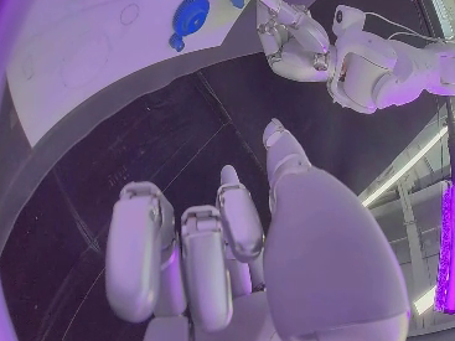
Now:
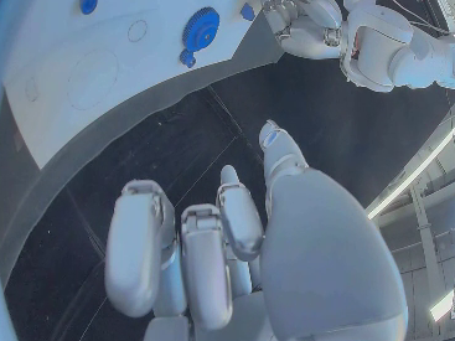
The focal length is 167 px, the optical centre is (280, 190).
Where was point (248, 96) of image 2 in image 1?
[238, 83]
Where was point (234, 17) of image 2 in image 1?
[224, 5]
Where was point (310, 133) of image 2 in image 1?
[299, 123]
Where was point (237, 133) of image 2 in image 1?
[226, 120]
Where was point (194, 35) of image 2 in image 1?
[183, 20]
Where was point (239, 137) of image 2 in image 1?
[228, 124]
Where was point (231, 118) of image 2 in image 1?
[220, 105]
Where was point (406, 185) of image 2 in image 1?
[393, 181]
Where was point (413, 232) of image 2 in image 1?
[399, 227]
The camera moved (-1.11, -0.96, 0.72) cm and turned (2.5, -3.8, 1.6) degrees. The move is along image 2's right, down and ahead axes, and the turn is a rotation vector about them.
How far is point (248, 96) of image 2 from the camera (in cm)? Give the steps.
Match in image 1: (238, 83)
Lens distortion: too large to triangulate
Depth ≈ 87.8 cm
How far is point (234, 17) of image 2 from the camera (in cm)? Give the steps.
Match in image 1: (224, 5)
Lens distortion: too large to triangulate
Depth ≈ 23.2 cm
